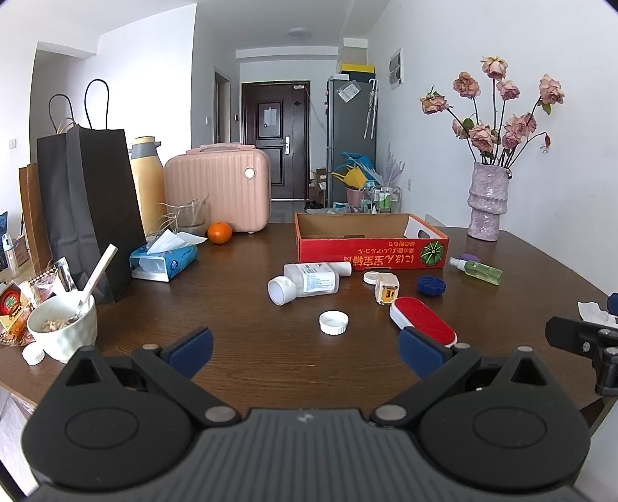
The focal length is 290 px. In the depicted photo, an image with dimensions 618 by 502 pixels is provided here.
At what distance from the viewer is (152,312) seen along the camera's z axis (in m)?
0.437

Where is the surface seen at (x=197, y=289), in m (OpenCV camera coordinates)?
(-0.210, 0.072, 0.521)

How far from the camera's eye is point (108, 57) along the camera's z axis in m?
2.245

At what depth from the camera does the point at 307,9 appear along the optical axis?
2555 millimetres

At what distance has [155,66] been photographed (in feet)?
7.758

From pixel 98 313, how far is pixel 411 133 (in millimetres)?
2281

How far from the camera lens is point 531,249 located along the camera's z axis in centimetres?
74.9

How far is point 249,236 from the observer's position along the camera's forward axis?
80.9 cm

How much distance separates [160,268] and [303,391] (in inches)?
15.29

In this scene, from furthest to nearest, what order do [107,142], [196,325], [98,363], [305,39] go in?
[305,39] → [107,142] → [196,325] → [98,363]

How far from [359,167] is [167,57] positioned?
2.429 m

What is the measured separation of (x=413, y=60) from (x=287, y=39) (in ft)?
9.196

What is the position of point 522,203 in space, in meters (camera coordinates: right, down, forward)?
(0.781, -0.178, 0.852)

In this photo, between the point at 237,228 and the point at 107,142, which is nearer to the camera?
the point at 107,142

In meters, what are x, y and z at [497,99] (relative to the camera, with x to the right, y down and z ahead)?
(0.796, -0.644, 0.919)

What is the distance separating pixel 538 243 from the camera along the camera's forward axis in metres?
0.767

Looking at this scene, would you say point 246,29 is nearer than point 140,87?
No

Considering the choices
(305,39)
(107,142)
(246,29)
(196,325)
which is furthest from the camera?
(305,39)

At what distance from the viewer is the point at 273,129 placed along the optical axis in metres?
4.747

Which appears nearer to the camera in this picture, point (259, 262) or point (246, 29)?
point (259, 262)

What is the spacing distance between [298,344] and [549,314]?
0.479 metres

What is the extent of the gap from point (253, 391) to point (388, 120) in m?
2.916

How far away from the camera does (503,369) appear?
0.228ft
